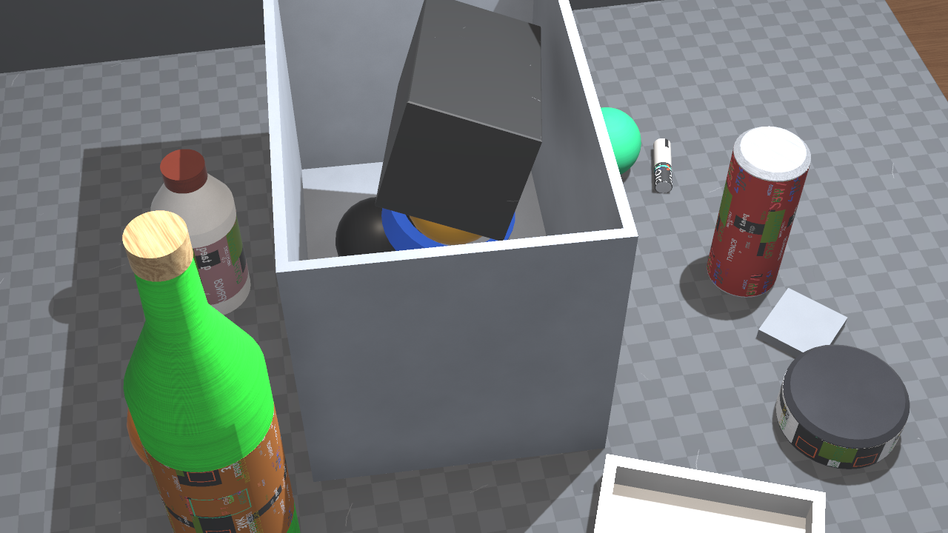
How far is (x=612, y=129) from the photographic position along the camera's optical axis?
0.994 m

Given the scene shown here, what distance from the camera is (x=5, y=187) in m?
1.025

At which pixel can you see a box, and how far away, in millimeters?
(464, 119), 738 millimeters

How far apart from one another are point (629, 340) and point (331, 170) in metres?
0.287

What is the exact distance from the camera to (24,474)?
85.3 cm

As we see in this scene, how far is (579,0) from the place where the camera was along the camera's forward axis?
51.69 inches

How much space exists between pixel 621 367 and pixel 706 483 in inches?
4.77

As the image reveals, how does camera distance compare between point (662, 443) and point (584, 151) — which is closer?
point (584, 151)

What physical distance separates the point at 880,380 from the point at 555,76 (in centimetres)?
30.5

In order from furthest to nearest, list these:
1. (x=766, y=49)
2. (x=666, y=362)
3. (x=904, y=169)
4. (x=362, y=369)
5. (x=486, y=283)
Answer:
(x=766, y=49) → (x=904, y=169) → (x=666, y=362) → (x=362, y=369) → (x=486, y=283)

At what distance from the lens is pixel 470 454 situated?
85.1 cm

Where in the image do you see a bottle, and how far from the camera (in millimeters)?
(201, 396), 647 millimeters

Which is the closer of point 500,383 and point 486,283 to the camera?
point 486,283

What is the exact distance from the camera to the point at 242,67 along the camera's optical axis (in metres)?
1.121

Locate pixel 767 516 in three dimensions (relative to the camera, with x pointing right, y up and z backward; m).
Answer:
(0.193, -0.165, -0.832)

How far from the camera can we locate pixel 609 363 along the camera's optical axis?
0.792 metres

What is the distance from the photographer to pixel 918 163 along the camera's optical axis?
1.049 m

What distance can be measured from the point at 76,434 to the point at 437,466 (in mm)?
251

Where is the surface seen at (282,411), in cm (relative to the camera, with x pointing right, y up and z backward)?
(-13.4, -10.2, -88.7)
